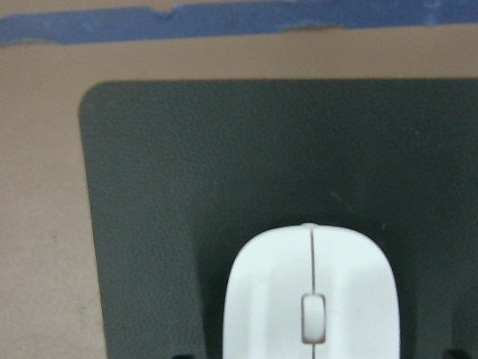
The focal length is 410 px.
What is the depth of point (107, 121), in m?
0.134
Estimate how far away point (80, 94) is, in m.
0.132
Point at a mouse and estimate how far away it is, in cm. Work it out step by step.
Location: (312, 315)
Edges: (223, 325), (399, 325)
Apparent size = 399 - 223 = 176 px
Actual size ≈ 5.6 cm
Depth = focal length × actual size / apparent size = 410 × 5.6 / 176 = 13.0 cm
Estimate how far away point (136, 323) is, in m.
0.150
